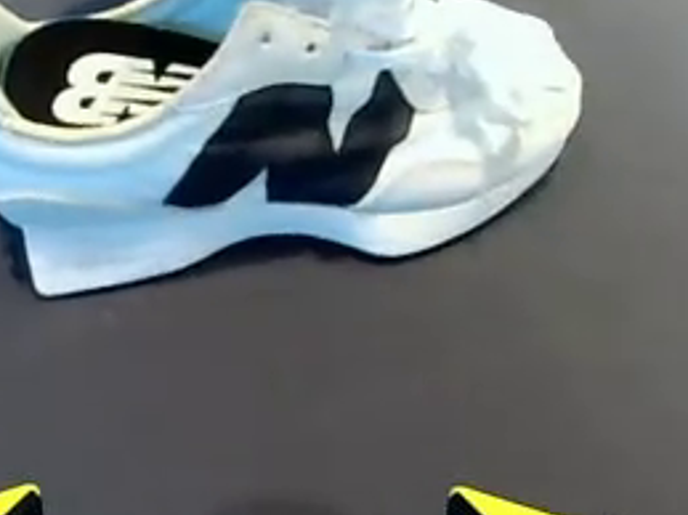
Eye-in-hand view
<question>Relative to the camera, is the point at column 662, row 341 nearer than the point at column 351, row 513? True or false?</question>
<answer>False.</answer>
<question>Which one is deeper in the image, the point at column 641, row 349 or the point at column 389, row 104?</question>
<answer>The point at column 641, row 349.</answer>
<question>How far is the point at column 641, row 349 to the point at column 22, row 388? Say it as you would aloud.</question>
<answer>Two hundred eighty-four millimetres.</answer>
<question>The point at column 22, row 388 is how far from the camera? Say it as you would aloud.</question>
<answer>Two hundred four millimetres.</answer>
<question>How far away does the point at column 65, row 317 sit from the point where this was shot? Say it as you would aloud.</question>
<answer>Two hundred twenty-three millimetres.</answer>
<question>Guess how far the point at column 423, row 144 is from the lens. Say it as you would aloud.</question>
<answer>Two hundred eighteen millimetres.</answer>
